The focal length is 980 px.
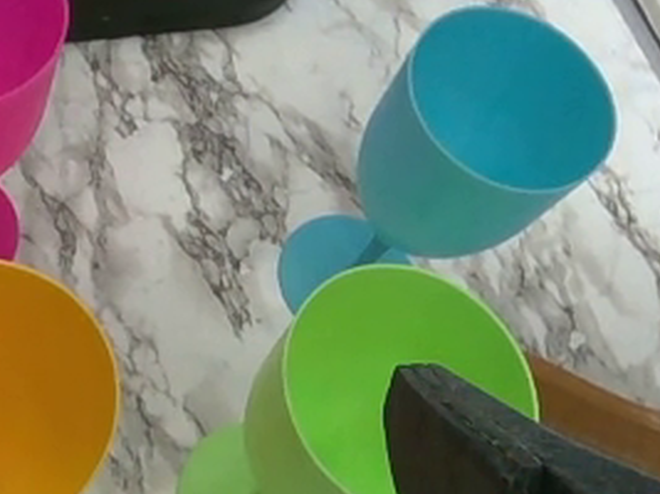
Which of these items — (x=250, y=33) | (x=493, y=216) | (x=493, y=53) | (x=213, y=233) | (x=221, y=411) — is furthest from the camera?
(x=250, y=33)

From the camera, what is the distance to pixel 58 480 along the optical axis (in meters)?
0.30

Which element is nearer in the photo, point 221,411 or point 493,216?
point 493,216

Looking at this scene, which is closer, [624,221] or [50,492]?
[50,492]

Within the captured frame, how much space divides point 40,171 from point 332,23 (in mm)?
206

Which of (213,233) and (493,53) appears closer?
(493,53)

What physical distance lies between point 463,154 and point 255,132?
14.0 cm

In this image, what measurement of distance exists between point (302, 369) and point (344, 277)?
2.33 inches

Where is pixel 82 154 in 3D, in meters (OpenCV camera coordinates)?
(-0.127, -0.048, 0.490)

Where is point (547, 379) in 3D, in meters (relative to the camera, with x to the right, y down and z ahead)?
(0.100, 0.062, 0.480)

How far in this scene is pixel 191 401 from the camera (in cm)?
45.2

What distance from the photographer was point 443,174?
0.36 metres

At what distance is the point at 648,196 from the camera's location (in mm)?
611

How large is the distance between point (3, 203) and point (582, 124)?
0.26 meters

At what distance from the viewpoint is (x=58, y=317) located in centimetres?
28.6

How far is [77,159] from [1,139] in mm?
168

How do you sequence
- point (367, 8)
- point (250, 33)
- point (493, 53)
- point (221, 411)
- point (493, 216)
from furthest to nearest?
point (367, 8) > point (250, 33) > point (221, 411) > point (493, 53) > point (493, 216)

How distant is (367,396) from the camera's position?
14.86 inches

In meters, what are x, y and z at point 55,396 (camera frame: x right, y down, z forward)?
(-0.090, 0.049, 0.309)

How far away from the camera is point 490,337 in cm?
32.9

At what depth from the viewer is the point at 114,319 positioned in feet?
1.50

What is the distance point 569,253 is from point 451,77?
194 millimetres

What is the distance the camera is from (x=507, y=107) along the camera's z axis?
0.42 metres
